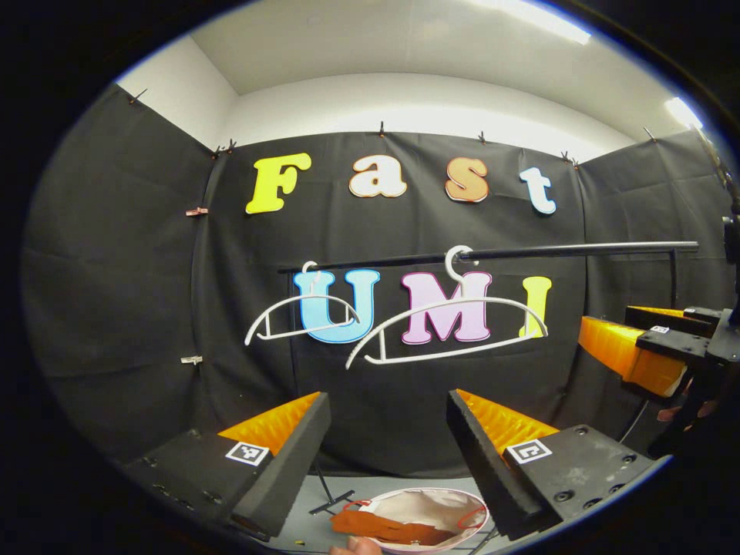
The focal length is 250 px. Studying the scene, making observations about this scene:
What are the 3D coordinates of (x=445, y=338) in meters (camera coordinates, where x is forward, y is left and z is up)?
(0.881, -0.288, -0.262)

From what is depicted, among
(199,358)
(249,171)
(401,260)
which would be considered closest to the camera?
(401,260)

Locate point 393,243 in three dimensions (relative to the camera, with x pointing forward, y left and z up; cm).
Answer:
(94.8, -9.1, 15.2)

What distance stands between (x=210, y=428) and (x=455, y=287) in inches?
51.80

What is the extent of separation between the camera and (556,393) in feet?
2.644

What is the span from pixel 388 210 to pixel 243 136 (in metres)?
1.025

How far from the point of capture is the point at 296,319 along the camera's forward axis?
91.3 cm

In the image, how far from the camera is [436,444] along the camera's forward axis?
825 mm

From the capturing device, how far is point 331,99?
1070 mm

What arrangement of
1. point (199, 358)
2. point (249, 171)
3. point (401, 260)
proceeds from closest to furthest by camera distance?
point (401, 260)
point (199, 358)
point (249, 171)

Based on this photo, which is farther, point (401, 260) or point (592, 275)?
point (592, 275)

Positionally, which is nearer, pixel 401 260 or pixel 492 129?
pixel 401 260

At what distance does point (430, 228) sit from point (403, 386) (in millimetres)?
721

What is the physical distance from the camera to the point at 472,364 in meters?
0.851

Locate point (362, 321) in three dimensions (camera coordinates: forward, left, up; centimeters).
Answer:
(90.0, 2.8, -18.3)

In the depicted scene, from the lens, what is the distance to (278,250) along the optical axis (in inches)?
37.25

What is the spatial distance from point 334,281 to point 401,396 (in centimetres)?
57.7

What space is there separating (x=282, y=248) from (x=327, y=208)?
0.851ft

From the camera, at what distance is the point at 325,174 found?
3.241 feet

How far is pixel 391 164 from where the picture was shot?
3.231 ft

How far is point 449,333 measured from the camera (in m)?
0.885

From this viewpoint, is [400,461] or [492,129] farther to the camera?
[492,129]

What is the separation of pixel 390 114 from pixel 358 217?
0.729 m
